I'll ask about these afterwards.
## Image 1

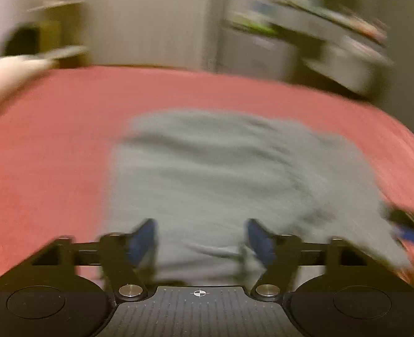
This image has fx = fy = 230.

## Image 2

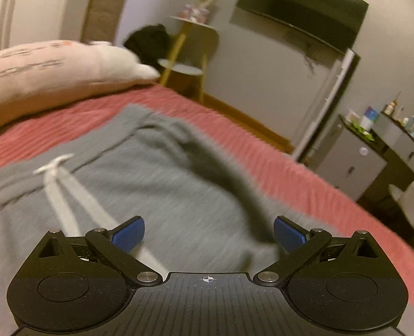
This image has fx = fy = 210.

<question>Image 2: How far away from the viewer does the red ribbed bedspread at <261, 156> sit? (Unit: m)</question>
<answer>0.322</answer>
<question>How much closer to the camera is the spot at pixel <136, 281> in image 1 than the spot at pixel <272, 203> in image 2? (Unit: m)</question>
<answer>0.178</answer>
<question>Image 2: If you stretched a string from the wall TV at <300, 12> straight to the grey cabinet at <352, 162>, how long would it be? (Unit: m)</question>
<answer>1.168</answer>
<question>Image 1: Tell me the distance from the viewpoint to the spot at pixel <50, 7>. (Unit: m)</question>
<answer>1.032</answer>
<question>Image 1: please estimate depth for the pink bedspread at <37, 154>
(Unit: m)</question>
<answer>0.294</answer>
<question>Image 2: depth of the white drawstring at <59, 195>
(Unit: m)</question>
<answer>0.181</answer>
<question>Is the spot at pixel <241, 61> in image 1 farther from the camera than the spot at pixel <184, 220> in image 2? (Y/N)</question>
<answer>Y</answer>
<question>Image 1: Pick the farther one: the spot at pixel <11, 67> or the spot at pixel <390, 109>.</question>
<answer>spot at pixel <390, 109></answer>
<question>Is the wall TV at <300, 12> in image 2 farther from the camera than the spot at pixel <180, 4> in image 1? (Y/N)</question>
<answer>N</answer>
